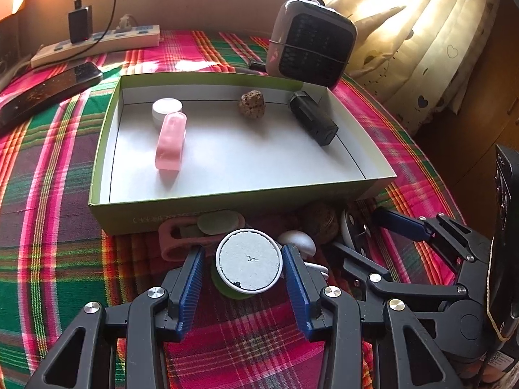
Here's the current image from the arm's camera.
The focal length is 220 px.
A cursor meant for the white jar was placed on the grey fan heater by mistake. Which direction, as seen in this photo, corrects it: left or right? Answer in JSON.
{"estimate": "left"}

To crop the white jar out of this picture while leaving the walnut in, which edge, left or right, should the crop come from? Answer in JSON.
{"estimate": "left"}

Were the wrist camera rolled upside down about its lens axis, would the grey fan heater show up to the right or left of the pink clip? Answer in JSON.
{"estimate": "left"}

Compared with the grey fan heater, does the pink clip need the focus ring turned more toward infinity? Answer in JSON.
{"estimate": "no"}

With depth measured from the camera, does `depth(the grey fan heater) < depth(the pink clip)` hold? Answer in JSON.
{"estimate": "no"}

